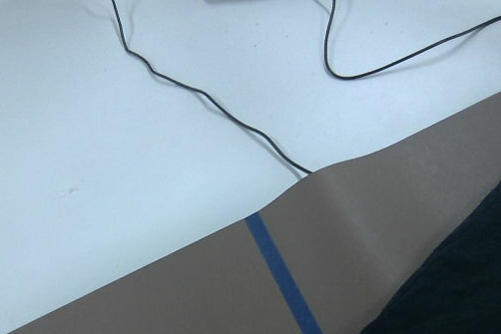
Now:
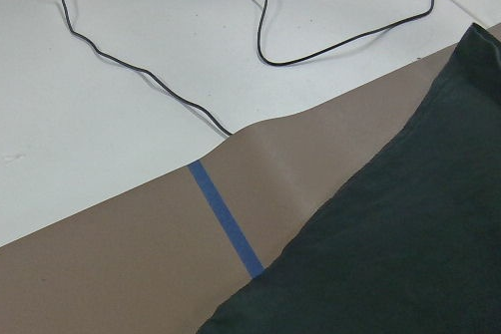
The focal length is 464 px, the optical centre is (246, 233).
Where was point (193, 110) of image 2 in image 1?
[253, 135]
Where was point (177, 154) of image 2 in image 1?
[235, 186]
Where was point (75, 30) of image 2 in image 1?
[130, 48]
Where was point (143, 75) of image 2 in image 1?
[199, 96]
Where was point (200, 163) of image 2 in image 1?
[259, 216]
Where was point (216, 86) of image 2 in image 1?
[278, 106]
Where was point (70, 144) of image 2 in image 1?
[124, 175]
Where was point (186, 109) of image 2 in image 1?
[245, 134]
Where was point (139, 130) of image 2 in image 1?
[195, 159]
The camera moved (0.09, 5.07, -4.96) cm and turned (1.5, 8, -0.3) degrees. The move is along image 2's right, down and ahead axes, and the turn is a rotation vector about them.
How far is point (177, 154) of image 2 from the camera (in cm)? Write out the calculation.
Same point in image 1: (235, 186)
Lens distortion: small
With the camera's turn undone = (235, 186) rotated by (-1.5, -8, 0.3) degrees = (170, 197)
Disparity in y = 197 - 154 = 43 px
Pixels from centre = 197 - 233 = -36 px
Depth = (focal length * move down - pixels from centre * move ahead) / disparity = (464 * 5.07 - (-36) * (-4.96)) / 43 = (2352.48 - 178.56) / 43 = 2173.92 / 43 = 50.6 cm
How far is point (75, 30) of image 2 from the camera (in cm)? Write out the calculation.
Same point in image 1: (130, 48)
Lens distortion: small
With the camera's turn undone = (130, 48) rotated by (-1.5, -8, 0.3) degrees = (61, 53)
Disparity in y = 53 - 30 = 23 px
Pixels from centre = 53 - 233 = -180 px
Depth = (focal length * move down - pixels from centre * move ahead) / disparity = (464 * 5.07 - (-180) * (-4.96)) / 23 = (2352.48 - 892.8) / 23 = 1459.68 / 23 = 63.5 cm
